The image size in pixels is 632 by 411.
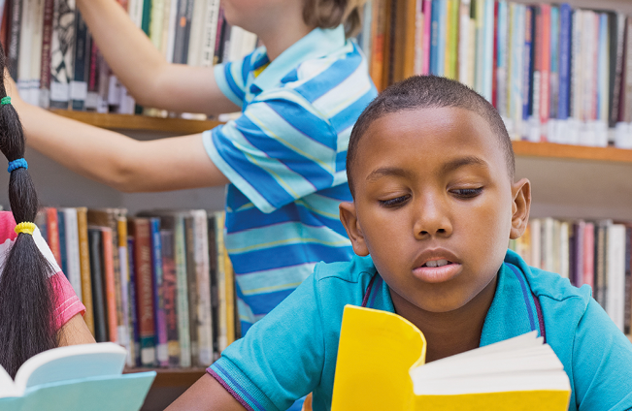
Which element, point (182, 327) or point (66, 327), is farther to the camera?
point (182, 327)

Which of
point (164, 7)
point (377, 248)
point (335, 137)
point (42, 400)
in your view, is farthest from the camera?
point (164, 7)

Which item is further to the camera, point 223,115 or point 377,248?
point 223,115

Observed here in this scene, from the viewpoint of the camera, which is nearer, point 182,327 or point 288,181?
point 288,181

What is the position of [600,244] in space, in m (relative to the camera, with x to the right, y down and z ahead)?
(0.67, 0.09, 2.48)

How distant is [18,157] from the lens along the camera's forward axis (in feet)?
3.63

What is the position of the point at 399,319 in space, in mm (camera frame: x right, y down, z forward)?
(57, 79, 709)

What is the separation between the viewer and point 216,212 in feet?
6.90

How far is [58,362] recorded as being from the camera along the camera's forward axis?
57 centimetres

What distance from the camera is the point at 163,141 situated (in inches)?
67.0

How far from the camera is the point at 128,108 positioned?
2.02m

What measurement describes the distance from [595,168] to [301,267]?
1.36 meters

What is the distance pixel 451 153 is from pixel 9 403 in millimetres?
588

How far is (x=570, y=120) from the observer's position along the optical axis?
244 cm

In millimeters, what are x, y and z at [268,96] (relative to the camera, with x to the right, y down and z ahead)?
(-77, -175, 1623)

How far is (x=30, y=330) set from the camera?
3.39 feet

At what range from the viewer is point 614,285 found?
2490 mm

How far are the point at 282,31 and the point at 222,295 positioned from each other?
22.3 inches

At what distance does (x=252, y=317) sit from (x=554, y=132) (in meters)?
1.01

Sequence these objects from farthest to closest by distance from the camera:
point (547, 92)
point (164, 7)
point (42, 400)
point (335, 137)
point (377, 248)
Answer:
point (547, 92), point (164, 7), point (335, 137), point (377, 248), point (42, 400)

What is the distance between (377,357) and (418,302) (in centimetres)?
33

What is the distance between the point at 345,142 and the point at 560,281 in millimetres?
561

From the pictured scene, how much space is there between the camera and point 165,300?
201 cm
